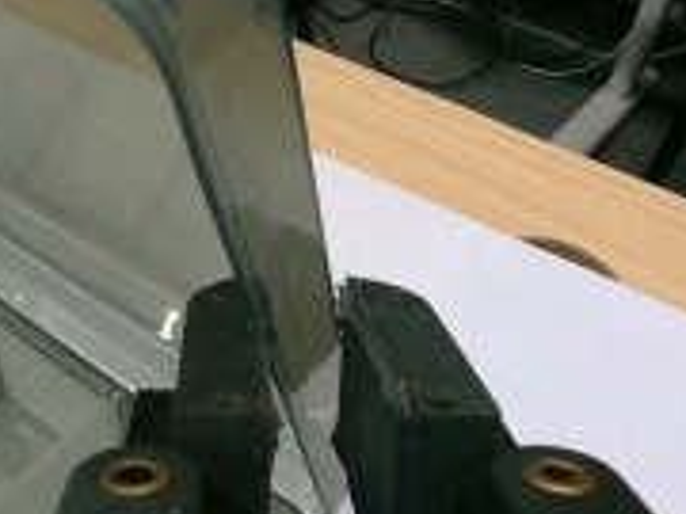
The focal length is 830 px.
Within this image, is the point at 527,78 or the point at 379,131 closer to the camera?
the point at 379,131

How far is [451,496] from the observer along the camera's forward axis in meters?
0.074

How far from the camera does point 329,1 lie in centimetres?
183.1

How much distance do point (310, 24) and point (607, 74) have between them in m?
0.596

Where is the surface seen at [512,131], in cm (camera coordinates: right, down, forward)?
(7.3, -5.5, 38.4)

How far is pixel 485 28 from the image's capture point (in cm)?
179.3

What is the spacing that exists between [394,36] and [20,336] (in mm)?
1646

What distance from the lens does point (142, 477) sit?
63mm

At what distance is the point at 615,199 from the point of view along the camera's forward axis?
0.357 m

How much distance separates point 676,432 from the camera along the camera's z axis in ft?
0.784

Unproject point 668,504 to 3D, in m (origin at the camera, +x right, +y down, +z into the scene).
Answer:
(0.082, 0.064, 0.221)

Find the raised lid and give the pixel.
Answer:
[55,93]

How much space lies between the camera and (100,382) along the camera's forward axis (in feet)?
0.571

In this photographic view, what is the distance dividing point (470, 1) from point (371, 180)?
64.80 inches

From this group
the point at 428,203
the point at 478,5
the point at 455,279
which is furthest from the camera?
the point at 478,5

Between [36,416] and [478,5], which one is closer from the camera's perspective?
[36,416]

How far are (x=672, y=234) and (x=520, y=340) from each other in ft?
0.398

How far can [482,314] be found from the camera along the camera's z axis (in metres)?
0.262
